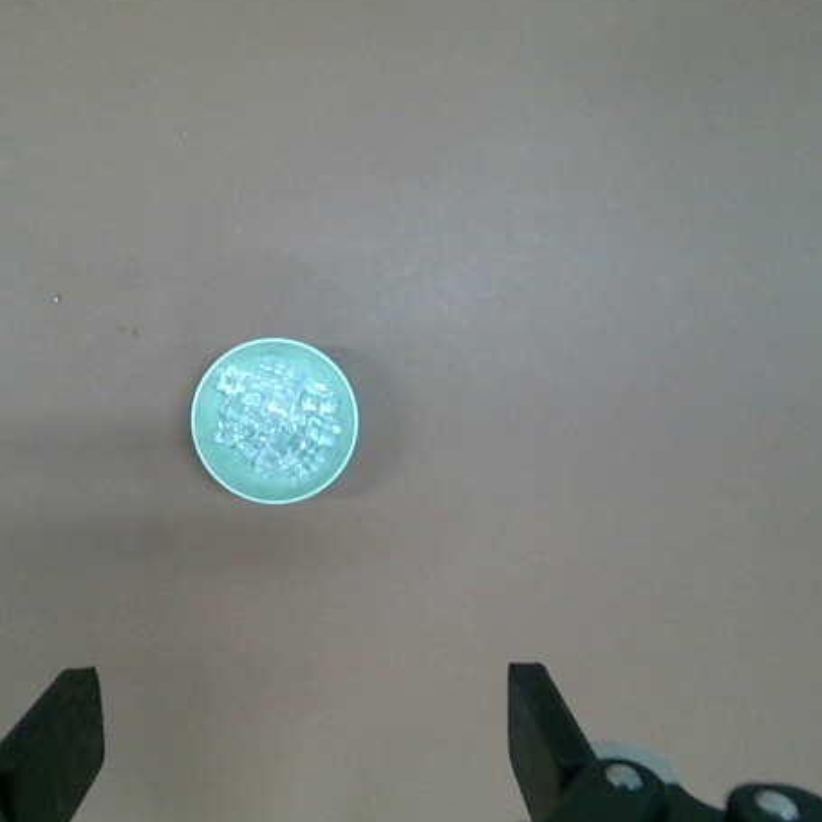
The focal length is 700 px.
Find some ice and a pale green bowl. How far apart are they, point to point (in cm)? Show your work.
Ice: pixel (279, 418), depth ≈ 58.8 cm
Pale green bowl: pixel (210, 423), depth ≈ 58.2 cm
Gap across the image ≈ 5.7 cm
Depth gap = 58.8 - 58.2 = 0.6 cm
Total distance = √(gap across the image² + depth gap²) = √(5.7² + 0.6²) = 5.7 cm
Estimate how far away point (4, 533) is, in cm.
62.0
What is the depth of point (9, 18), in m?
0.566
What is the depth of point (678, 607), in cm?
64.2
